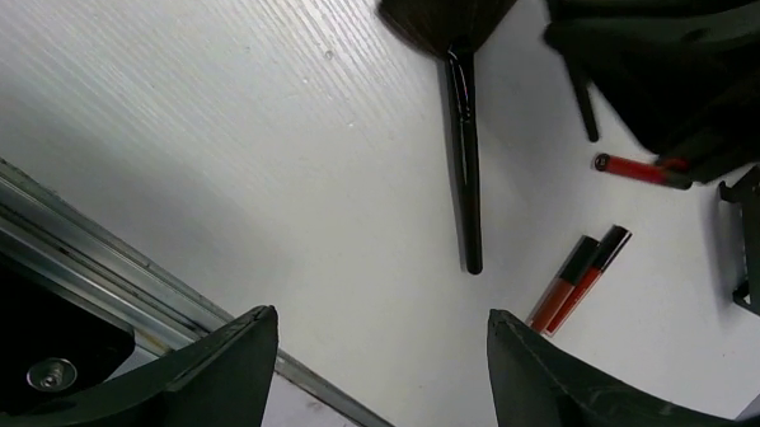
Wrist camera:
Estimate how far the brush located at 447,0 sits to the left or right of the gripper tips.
Probably 2.9 cm right.
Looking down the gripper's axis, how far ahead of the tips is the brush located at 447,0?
The brush located at 447,0: 17.4 cm.
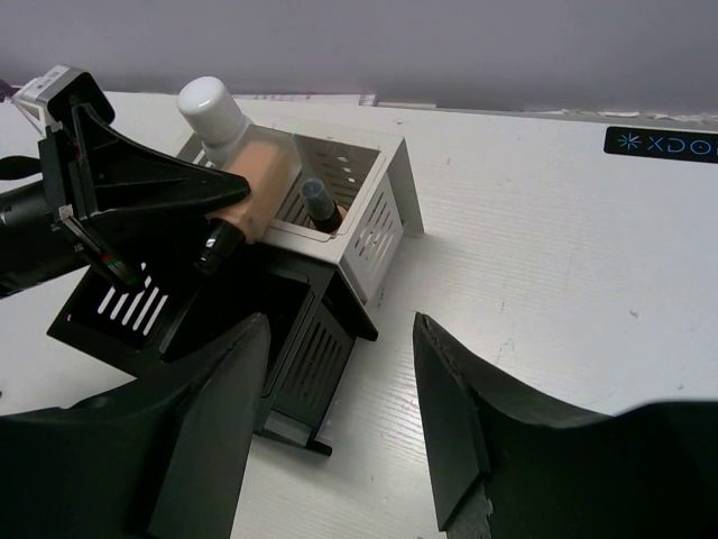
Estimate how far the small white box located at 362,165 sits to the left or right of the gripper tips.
Probably 0.8 cm right.
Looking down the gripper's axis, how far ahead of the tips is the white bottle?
The white bottle: 18.8 cm.
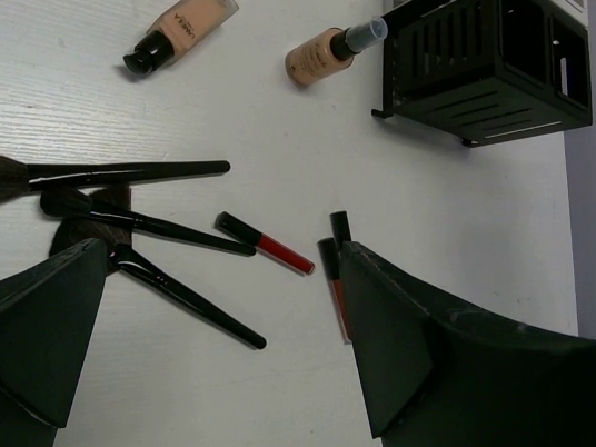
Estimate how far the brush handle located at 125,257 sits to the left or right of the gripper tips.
Probably 7.2 cm left.
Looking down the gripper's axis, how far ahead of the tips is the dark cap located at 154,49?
The dark cap located at 154,49: 19.8 cm.
